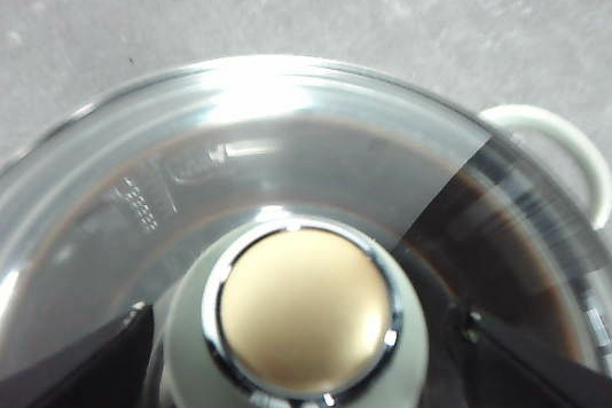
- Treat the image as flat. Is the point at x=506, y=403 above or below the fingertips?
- below
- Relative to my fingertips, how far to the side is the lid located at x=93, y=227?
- left by 8 cm
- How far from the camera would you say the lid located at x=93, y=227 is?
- 21 cm
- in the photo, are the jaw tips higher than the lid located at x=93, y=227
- no
